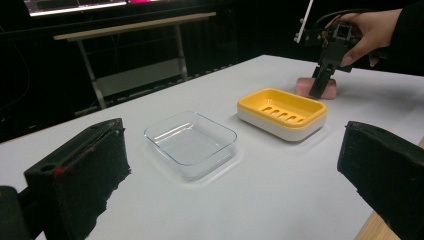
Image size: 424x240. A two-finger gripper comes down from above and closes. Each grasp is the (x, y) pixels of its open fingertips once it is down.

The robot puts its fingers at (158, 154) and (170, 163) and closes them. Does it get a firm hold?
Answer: No

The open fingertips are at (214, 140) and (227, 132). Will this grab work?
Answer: Yes

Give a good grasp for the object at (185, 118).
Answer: [[153, 163], [174, 154]]

